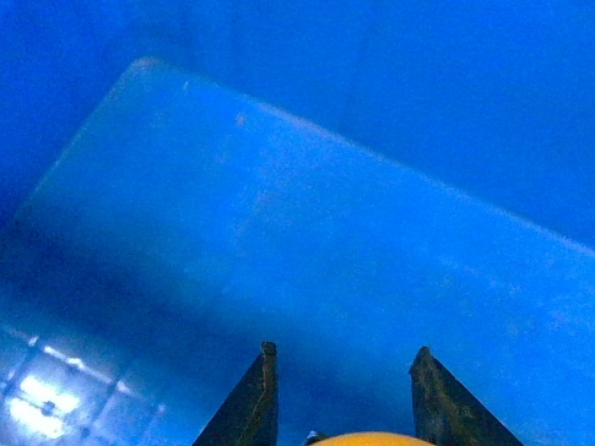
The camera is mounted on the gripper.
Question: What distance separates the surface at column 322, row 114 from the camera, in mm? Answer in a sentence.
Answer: Seen from the camera, the surface at column 322, row 114 lies at a depth of 288 mm.

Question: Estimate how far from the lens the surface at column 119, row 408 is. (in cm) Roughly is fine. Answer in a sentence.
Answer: From the lens, the surface at column 119, row 408 is about 22 cm away.

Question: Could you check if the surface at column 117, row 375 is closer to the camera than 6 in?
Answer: nope

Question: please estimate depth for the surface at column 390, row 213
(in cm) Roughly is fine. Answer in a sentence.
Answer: Seen from the camera, the surface at column 390, row 213 lies at a depth of 26 cm.

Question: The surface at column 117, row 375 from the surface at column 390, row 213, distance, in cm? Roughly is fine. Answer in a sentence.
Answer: Measured point to point, the surface at column 117, row 375 and the surface at column 390, row 213 are 16 cm apart.

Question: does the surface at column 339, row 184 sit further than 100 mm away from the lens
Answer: yep

